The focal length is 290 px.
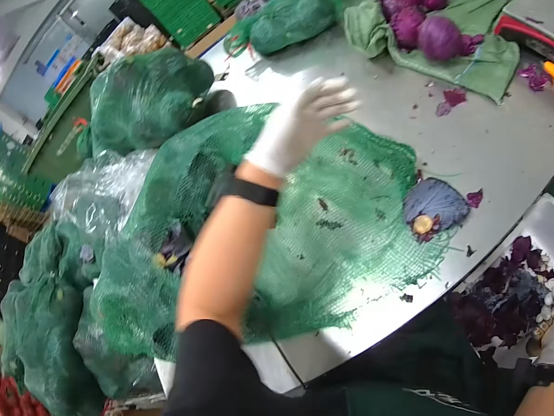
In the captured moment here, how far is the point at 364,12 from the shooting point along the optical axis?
58.9 cm

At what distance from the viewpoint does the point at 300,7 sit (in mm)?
724

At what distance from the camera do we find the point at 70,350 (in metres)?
0.72

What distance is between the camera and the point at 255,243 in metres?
0.34

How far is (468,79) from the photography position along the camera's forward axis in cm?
46.1

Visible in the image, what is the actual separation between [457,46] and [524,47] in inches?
7.60

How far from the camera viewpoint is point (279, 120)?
328mm

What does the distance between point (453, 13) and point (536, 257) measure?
1.04 meters

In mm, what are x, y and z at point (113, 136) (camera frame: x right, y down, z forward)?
(-522, -210, 781)

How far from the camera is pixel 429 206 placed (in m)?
0.42

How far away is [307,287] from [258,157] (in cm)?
25.8

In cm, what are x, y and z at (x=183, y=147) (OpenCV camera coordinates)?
(-23.2, -14.5, 66.8)

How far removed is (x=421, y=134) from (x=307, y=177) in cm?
25.1

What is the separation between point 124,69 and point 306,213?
0.67m

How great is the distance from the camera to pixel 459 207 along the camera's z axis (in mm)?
387

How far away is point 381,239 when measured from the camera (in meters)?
0.46

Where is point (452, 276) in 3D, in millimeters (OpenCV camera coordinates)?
(266, 113, 372)

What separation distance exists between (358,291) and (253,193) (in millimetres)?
245
